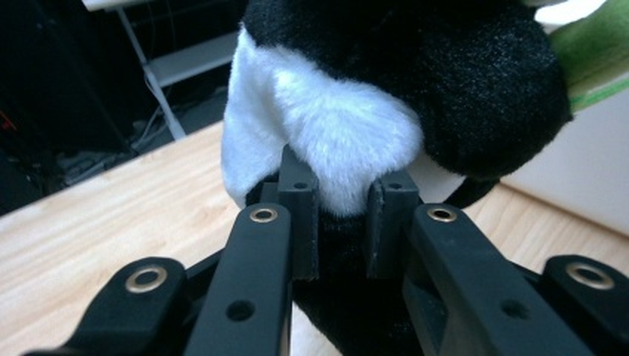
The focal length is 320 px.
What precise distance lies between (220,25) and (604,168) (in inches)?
80.48

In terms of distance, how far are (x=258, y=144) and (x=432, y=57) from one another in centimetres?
6.0

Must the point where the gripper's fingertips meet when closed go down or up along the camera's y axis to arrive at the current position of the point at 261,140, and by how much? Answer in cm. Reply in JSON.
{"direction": "up", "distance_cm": 1.9}

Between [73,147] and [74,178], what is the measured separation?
16.1 cm

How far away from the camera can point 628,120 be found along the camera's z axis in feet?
0.690

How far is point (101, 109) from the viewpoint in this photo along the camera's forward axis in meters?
1.444

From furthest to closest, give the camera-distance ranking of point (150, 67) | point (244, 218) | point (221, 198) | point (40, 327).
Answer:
point (150, 67) > point (221, 198) > point (40, 327) > point (244, 218)

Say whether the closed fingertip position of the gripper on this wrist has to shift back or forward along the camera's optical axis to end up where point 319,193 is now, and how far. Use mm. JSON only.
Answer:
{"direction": "back", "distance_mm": 20}

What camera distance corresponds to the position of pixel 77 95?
1397mm

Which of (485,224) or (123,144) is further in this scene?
(123,144)

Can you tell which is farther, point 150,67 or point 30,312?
point 150,67

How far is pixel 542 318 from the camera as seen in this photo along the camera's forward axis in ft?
0.161

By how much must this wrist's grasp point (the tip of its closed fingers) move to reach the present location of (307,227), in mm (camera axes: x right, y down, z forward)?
(-12, 6, -29)

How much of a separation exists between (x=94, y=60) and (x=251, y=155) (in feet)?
6.272

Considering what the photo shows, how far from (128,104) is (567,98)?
83.71 inches

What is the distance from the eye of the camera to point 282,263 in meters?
0.061

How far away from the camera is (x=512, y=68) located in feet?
0.269

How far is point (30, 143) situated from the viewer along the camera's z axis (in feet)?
4.868

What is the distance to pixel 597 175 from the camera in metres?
0.233

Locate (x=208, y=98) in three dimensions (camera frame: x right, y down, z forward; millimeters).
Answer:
(-691, -520, 2115)

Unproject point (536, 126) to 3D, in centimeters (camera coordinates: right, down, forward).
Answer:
(6.6, -1.5, 9.4)

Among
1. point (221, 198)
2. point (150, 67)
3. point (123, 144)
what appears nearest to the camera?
point (221, 198)

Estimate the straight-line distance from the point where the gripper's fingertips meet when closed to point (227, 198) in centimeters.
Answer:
25.0

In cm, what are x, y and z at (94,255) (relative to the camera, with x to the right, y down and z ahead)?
(-21.0, 7.5, 30.5)

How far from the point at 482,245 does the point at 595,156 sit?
0.235 meters

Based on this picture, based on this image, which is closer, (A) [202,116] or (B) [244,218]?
(B) [244,218]

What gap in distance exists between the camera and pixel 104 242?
0.316m
